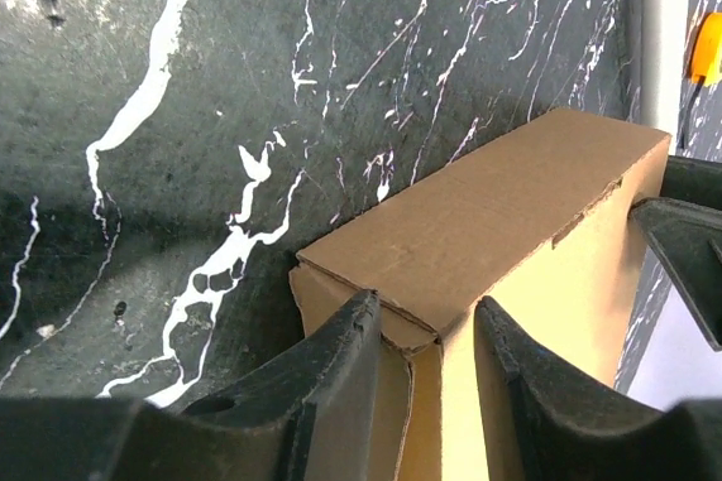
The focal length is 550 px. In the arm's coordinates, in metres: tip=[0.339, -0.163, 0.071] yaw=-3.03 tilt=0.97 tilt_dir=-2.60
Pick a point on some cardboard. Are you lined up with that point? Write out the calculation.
Cardboard: pixel (505, 229)
Going straight down, the gripper lands at: (422, 303)
Error right in the picture ≈ 0.051 m
Error up in the picture ≈ -0.001 m
Picture right, in the arm's axes = (cos(yaw), sin(yaw)) = (cos(-3.03), sin(-3.03)) = (-0.994, -0.111)
Picture up, in the arm's axes = (-sin(yaw), cos(yaw)) = (0.111, -0.994)
Move = error right × picture right + error up × picture up = 0.051 × (-0.994, -0.111) + (-0.001) × (0.111, -0.994) = (-0.051, -0.005) m
Goal = tip + move = (0.339, -0.163) + (-0.051, -0.005) = (0.288, -0.168) m
Distance to move = √((-0.051)² + (-0.005)²) = 0.051 m
Lined up (within 0.02 m)? 0.051 ≥ 0.02, so no
